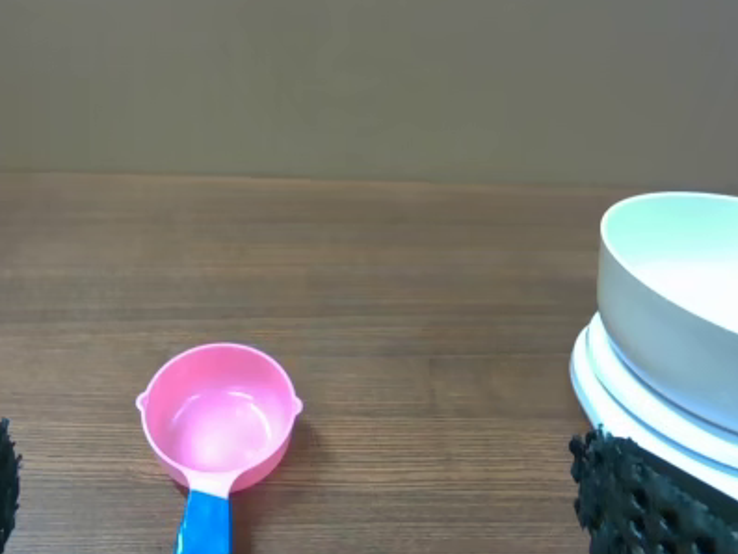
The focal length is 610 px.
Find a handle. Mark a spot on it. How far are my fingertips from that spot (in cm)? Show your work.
Where the fingertips would meet: at (306, 462), depth ≈ 9.5 cm
Handle: at (205, 532), depth ≈ 24.3 cm
Ahead = object depth - fingertip depth = 24.3 - 9.5 = 14.8 cm
Right of the fingertips ≈ -4.2 cm
Down from the fingertips ≈ 8.1 cm
Total distance = sqrt(ahead^2 + right^2 + down^2) = sqrt(14.8^2 + (-4.2)^2 + 8.1^2) = 17.4 cm
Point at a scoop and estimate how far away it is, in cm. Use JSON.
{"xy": [218, 404], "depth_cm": 32.3}
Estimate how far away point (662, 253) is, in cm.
36.2
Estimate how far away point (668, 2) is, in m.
0.55
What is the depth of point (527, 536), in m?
0.27
